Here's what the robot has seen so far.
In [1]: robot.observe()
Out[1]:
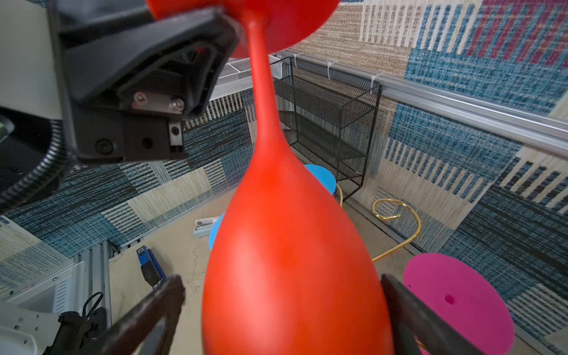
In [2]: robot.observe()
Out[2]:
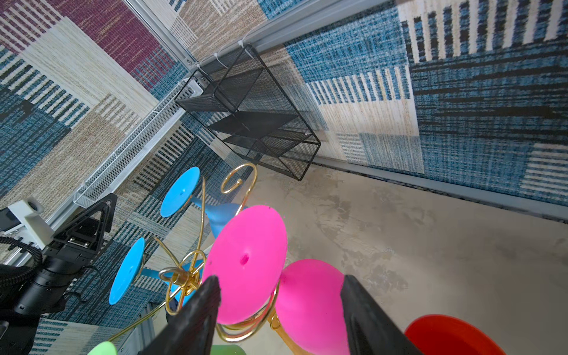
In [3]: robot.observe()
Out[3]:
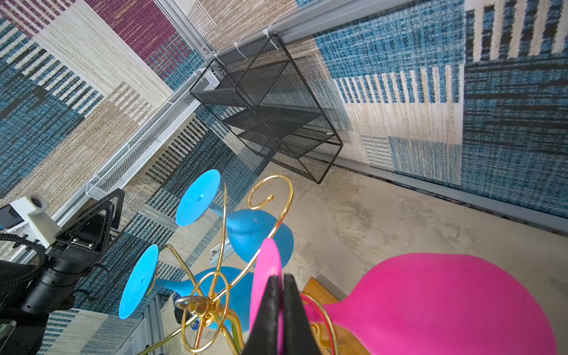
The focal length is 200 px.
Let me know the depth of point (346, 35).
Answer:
Along the camera's viewing axis, point (346, 35) is 32.5 centimeters out.
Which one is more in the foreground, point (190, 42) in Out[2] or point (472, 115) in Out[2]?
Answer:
Point (190, 42) in Out[2] and point (472, 115) in Out[2] differ in depth, and the closer of them is point (472, 115) in Out[2].
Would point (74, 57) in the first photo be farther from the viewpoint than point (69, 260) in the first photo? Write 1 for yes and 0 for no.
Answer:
0
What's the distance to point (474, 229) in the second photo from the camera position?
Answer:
Relative to the camera, point (474, 229) in the second photo sits at a depth of 34.8 centimeters.
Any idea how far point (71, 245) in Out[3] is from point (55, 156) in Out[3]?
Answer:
The 3D distance between point (71, 245) in Out[3] and point (55, 156) in Out[3] comes to 35.7 centimeters.
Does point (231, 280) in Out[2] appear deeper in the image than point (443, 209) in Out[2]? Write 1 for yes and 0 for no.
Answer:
0
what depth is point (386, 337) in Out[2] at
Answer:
Along the camera's viewing axis, point (386, 337) in Out[2] is 6.2 centimeters out.
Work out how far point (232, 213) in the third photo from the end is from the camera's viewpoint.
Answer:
Point (232, 213) in the third photo from the end has a depth from the camera of 7.7 centimeters.
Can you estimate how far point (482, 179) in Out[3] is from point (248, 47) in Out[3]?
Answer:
In the real scene, point (248, 47) in Out[3] and point (482, 179) in Out[3] are separated by 51.9 centimeters, point to point.
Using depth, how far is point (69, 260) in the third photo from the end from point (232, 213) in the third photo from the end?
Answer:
The straight-line distance between point (69, 260) in the third photo from the end and point (232, 213) in the third photo from the end is 88.4 centimeters.
